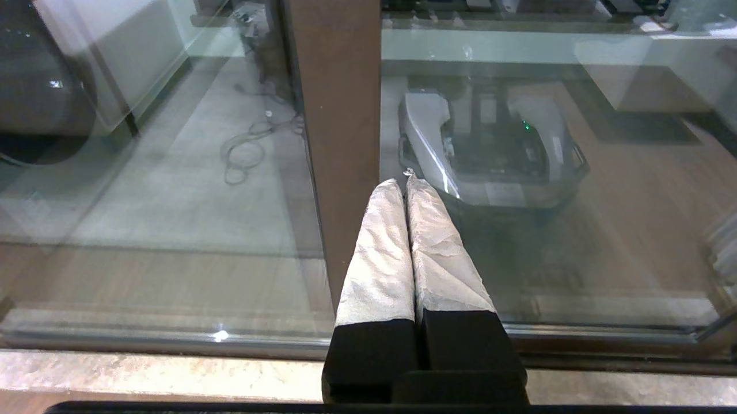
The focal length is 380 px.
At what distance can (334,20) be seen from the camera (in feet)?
1.00

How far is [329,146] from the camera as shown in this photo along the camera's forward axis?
1.326 ft

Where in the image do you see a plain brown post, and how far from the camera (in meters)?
(337, 115), 0.375 meters

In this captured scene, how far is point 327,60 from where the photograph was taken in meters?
0.33

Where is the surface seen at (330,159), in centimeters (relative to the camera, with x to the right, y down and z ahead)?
(-4.4, -5.9, 41.8)

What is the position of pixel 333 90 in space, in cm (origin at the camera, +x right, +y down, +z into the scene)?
(-3.4, -11.5, 35.3)

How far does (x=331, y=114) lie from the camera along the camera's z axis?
14.70 inches

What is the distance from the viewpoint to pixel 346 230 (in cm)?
51.4

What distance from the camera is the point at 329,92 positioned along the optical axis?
1.166 feet

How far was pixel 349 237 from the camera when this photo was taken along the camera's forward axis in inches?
20.66

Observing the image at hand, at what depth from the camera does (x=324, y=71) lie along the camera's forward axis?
33.8 cm
